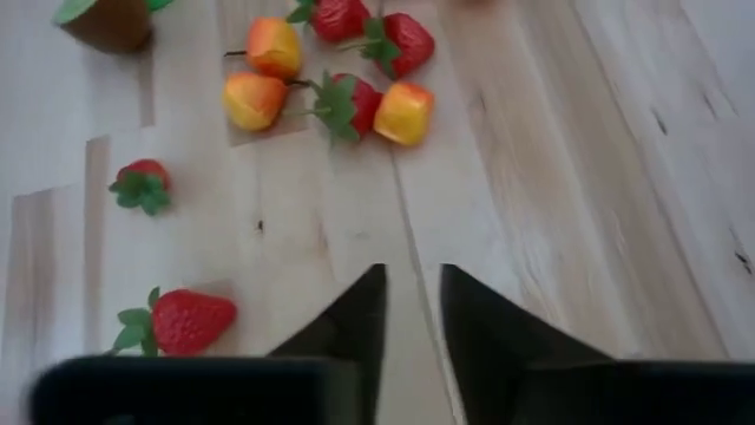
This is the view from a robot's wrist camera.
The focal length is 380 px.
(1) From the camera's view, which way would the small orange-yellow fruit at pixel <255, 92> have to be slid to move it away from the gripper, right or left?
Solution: left
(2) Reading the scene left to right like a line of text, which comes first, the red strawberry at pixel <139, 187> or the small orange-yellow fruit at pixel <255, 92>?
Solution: the red strawberry
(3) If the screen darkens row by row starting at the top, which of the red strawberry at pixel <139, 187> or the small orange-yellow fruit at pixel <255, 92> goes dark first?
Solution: the small orange-yellow fruit
